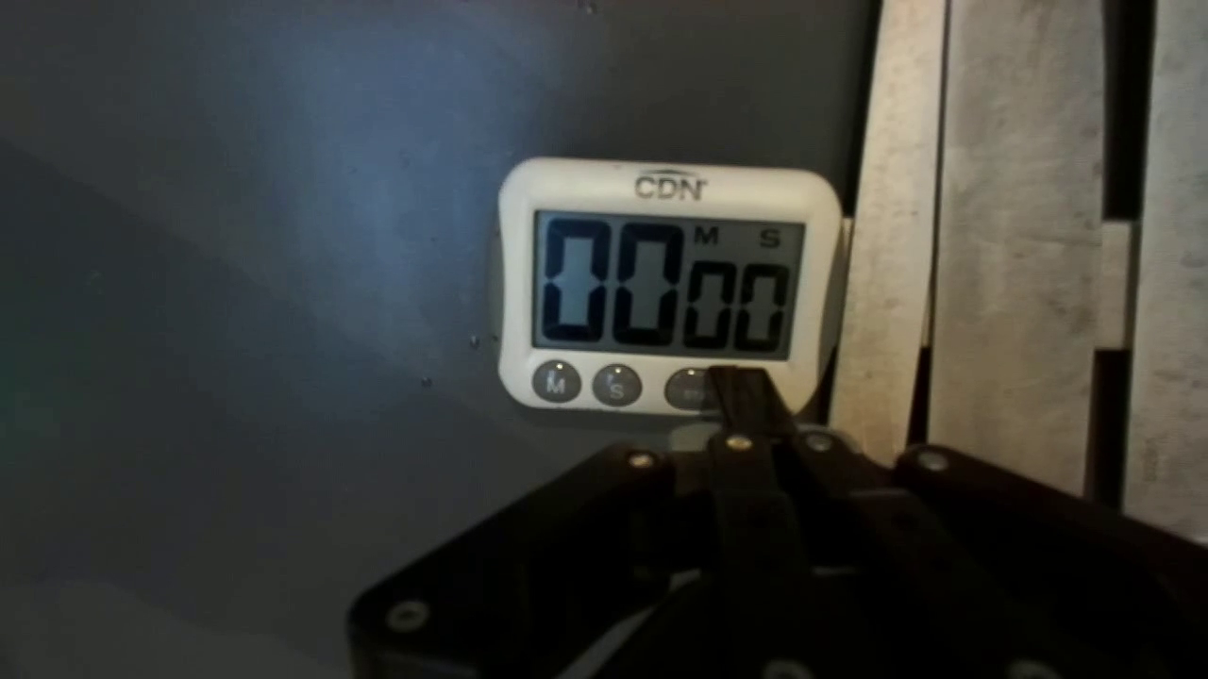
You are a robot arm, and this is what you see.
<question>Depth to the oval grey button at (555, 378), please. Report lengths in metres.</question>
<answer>Somewhere near 0.170 metres.</answer>
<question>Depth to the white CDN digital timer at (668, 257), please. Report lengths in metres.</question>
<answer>Somewhere near 0.162 metres.</answer>
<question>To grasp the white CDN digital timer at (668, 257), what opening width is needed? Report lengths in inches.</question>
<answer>Around 3.0 inches, I'd say.</answer>
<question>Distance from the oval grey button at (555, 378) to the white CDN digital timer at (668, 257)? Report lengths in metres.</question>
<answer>The distance is about 0.040 metres.</answer>
